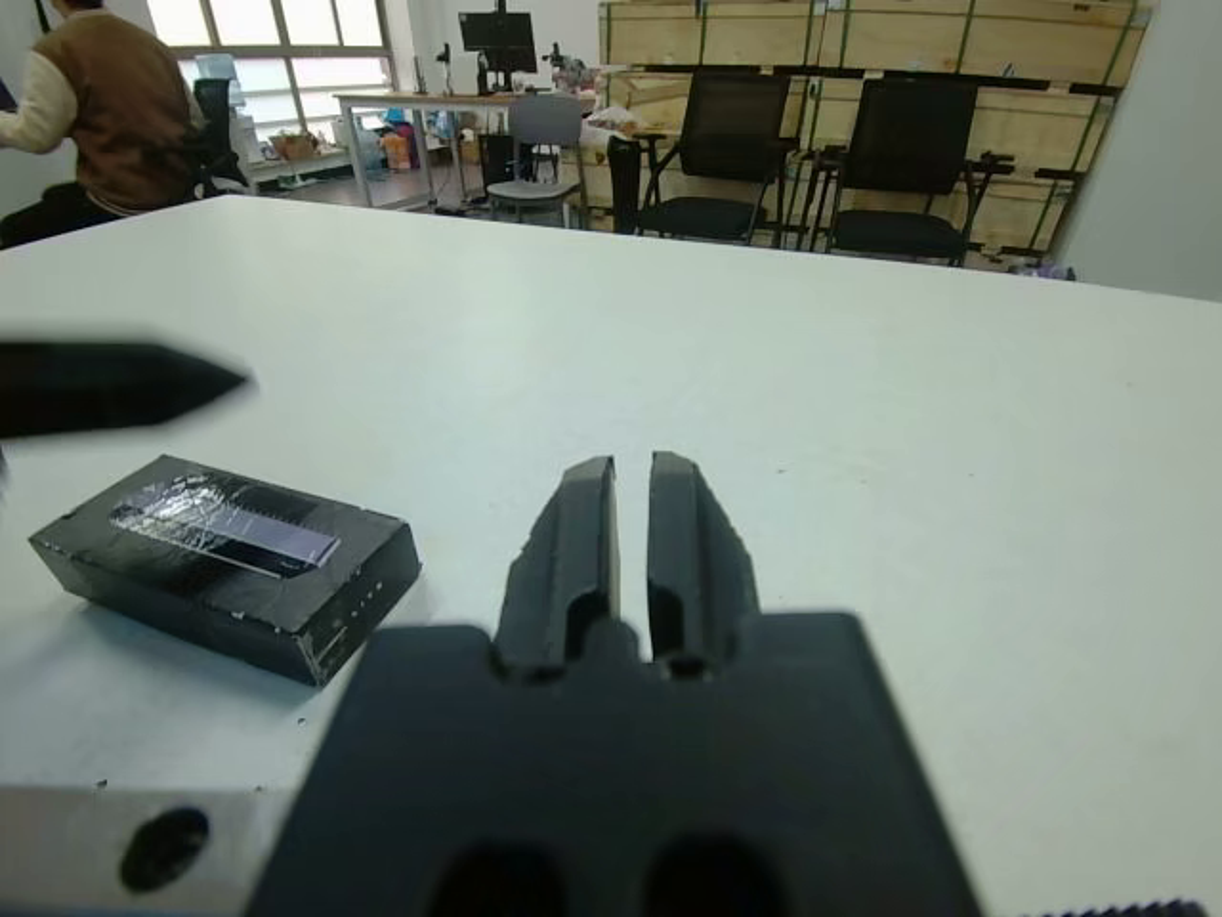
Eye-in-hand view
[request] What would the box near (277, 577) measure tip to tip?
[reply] Approximately 12.3 centimetres.
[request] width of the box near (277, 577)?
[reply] Approximately 6.2 centimetres.
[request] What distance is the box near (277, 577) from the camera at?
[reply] Approximately 18.2 centimetres.
